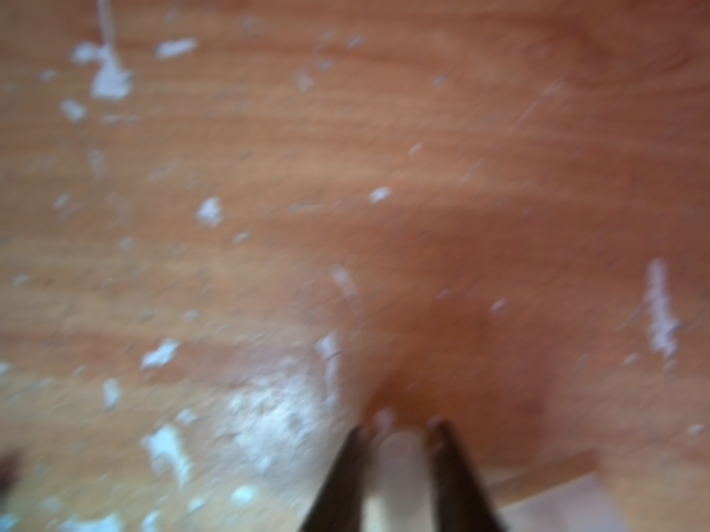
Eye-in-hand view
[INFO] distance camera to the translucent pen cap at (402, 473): 9.4 centimeters
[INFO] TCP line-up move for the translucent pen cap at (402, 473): right by 0.2 centimeters / down by 0.8 centimeters
